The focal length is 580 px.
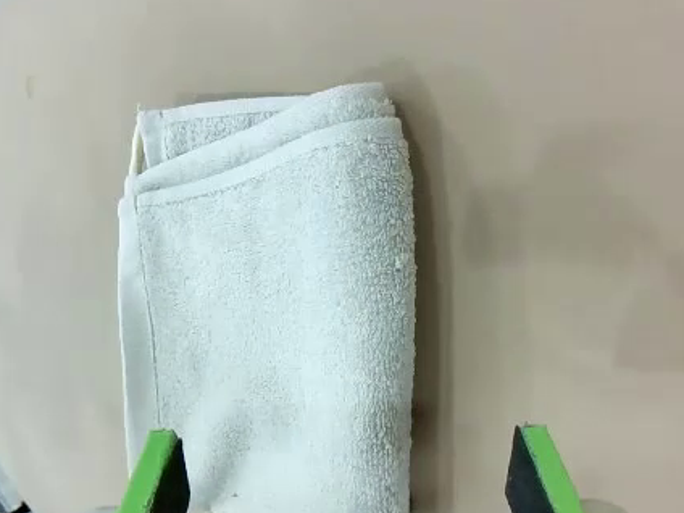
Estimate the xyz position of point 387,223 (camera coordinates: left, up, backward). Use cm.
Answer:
(-1.6, 1.1, -19.9)

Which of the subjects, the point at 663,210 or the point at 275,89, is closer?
the point at 663,210

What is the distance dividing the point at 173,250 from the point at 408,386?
0.146 m

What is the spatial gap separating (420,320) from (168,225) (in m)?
0.144

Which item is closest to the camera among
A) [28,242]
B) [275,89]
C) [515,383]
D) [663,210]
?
[663,210]

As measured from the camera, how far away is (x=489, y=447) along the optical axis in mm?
205

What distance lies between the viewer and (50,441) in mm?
505

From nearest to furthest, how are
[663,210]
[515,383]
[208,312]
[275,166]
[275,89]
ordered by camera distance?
1. [663,210]
2. [515,383]
3. [275,166]
4. [275,89]
5. [208,312]

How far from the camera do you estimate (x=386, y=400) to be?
0.667ft

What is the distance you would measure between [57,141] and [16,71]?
0.119 metres

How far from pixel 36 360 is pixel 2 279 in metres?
0.101

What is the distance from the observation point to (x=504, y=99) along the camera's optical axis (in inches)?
7.37

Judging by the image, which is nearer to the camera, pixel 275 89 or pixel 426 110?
pixel 426 110

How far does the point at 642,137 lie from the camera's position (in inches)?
6.28

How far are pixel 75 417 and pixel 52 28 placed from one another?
0.320 meters

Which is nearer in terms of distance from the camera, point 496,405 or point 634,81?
point 634,81

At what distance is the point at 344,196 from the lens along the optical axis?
20.0 cm

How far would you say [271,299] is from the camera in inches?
9.60

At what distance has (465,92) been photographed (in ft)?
0.642

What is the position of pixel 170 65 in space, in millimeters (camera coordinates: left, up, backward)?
(93, 105, -300)

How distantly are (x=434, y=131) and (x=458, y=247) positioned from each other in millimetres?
42

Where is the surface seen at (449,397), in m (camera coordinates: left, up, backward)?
(-0.041, -0.053, -0.215)

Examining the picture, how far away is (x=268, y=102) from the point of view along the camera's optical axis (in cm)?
24.2
